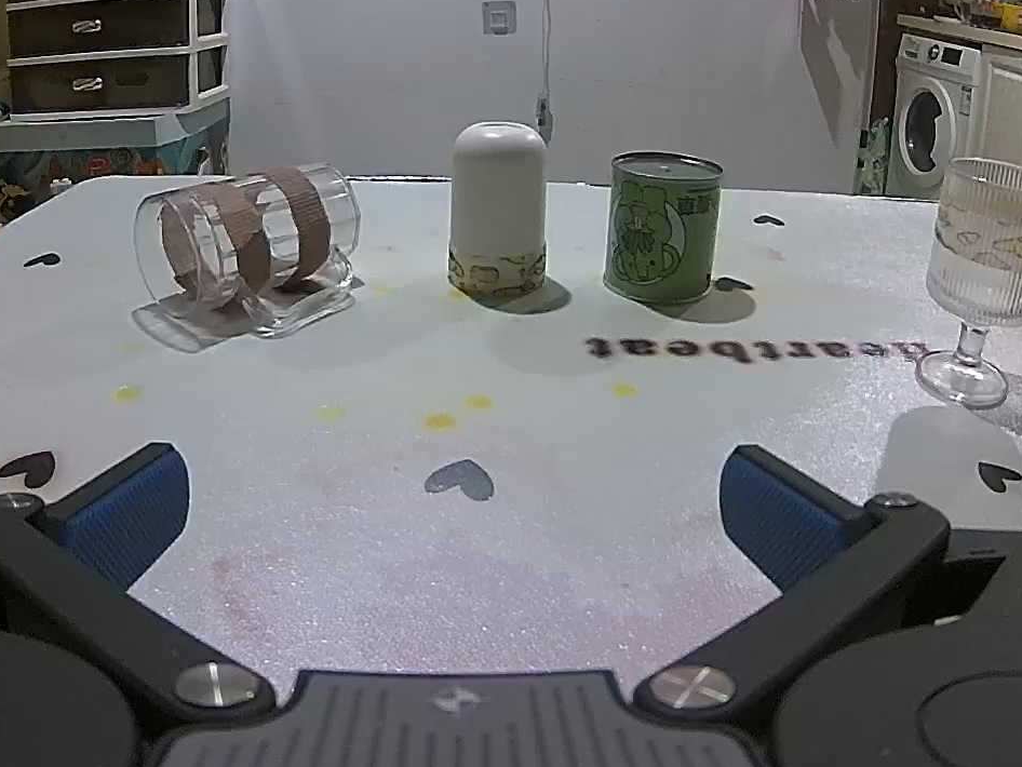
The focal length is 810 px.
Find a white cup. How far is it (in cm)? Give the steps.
Location: (500, 221)
Opposite edges: (496, 297), (501, 122)
Span in the image = √((501 − 496)² + (297 − 122)²) = 175 px
Real span ≈ 11.0 cm
Distance from the camera = focal length × real span ÷ span in the image = 810 × 11.0 ÷ 175 = 50.9 cm
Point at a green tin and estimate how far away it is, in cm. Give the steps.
Location: (666, 225)
Opposite edges: (658, 307), (668, 153)
Span in the image = √((668 − 658)² + (307 − 153)²) = 154 px
Real span ≈ 9.9 cm
Distance from the camera = focal length × real span ÷ span in the image = 810 × 9.9 ÷ 154 = 52.1 cm
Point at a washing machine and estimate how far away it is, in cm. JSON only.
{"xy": [936, 112], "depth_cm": 267.6}
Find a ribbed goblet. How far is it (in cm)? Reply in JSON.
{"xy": [986, 276], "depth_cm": 34.5}
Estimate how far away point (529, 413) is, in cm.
37.7
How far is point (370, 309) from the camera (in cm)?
49.1
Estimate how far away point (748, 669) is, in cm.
6.3
